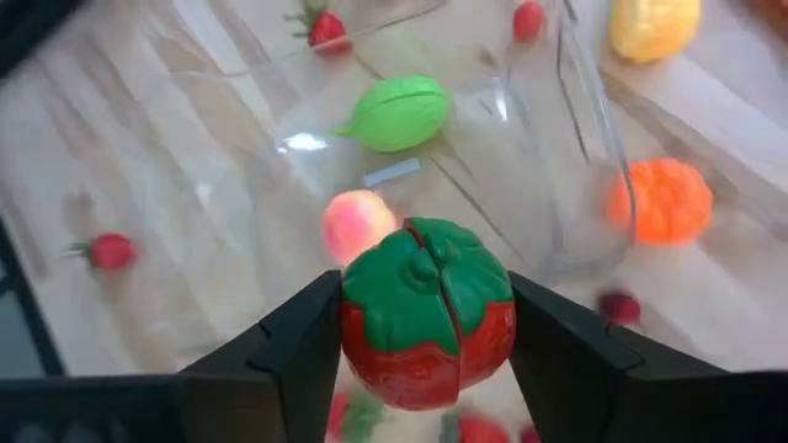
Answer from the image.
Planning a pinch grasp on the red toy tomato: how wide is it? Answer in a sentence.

A gripper closing on the red toy tomato needs an opening of about 1.7 inches.

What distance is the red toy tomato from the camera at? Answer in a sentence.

The red toy tomato has a depth from the camera of 3.3 inches.

